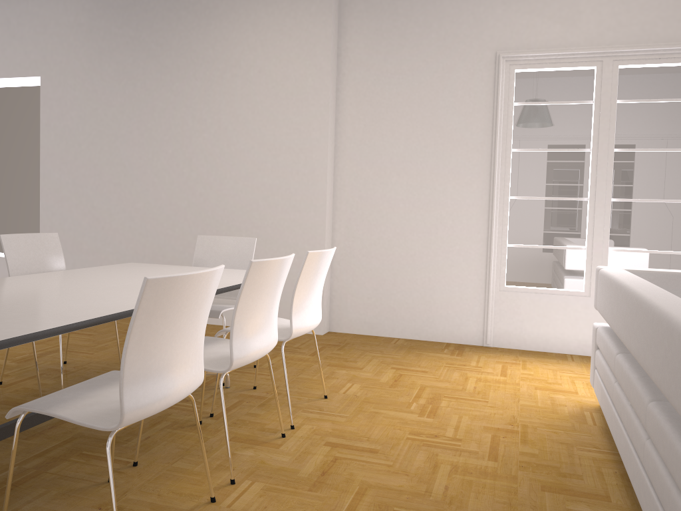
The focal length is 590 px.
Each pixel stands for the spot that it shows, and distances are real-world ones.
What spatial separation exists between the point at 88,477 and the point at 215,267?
45.0 inches

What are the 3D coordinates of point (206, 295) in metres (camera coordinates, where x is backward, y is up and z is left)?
(-2.08, -0.18, 0.47)

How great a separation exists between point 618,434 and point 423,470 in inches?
34.2

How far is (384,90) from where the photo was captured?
5307mm

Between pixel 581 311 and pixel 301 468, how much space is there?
3191 mm

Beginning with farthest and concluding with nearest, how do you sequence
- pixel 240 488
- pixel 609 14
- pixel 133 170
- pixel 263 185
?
pixel 133 170 → pixel 263 185 → pixel 609 14 → pixel 240 488

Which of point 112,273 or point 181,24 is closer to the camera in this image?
point 112,273

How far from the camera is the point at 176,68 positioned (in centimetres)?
572

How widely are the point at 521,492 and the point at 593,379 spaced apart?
4.40 feet

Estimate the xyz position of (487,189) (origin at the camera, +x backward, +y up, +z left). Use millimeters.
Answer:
(-5079, 464, -1263)

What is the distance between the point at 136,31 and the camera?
5.84 meters

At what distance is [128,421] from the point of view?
1806 millimetres

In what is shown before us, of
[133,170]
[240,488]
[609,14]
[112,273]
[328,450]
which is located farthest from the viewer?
[133,170]

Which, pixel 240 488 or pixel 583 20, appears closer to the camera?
pixel 240 488

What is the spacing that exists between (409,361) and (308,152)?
2.08 m

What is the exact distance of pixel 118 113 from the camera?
19.5ft

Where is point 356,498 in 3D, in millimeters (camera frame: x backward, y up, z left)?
(-2342, -1015, -62)

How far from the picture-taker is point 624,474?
8.67 feet

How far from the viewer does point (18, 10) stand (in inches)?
246

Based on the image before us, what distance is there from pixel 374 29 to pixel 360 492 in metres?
4.14

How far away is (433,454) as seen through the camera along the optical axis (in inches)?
110

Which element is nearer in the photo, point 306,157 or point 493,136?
point 493,136

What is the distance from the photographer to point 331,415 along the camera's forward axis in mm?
3284
